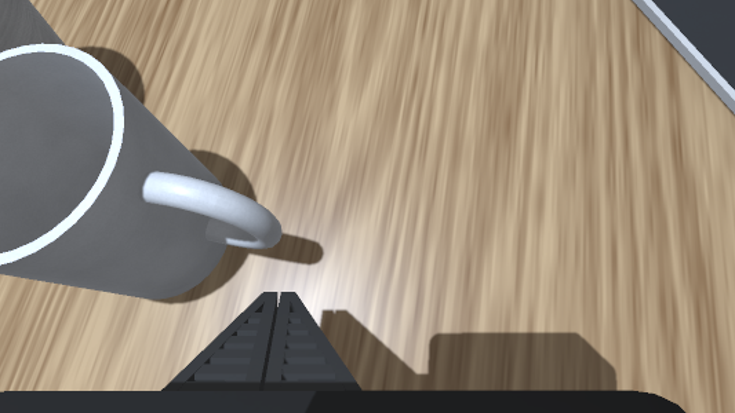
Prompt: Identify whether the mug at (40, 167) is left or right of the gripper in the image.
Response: left

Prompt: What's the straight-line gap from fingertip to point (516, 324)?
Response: ~11 centimetres

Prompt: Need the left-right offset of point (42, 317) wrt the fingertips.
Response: left: 12 centimetres

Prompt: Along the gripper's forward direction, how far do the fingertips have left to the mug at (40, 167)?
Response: ~5 centimetres

